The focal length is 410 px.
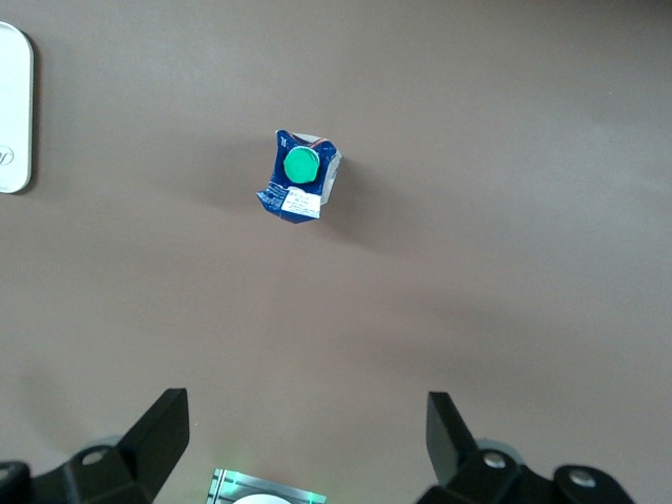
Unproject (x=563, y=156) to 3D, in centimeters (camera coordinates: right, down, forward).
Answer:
(31.1, -13.4, 55.8)

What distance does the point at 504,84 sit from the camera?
53.9 cm

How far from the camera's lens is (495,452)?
4.21 inches

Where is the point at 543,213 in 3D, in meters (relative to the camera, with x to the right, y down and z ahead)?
(0.292, -0.057, 0.576)

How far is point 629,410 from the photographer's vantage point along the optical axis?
642mm

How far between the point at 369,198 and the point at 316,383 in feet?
0.985

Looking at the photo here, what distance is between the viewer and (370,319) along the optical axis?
24.22 inches

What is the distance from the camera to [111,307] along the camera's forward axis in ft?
2.024

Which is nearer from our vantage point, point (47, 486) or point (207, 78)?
point (47, 486)

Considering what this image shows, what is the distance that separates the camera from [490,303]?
23.88 inches

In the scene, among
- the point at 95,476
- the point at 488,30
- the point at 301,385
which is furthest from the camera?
the point at 301,385

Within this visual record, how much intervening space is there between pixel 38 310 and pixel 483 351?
0.688m

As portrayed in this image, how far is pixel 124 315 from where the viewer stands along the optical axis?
0.620 meters

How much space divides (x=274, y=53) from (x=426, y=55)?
0.659ft

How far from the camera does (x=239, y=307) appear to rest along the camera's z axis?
24.16 inches

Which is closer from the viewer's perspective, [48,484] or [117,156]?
[48,484]

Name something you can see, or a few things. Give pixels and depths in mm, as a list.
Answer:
- milk (299, 176): 371 mm

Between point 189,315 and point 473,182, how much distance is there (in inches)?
18.16
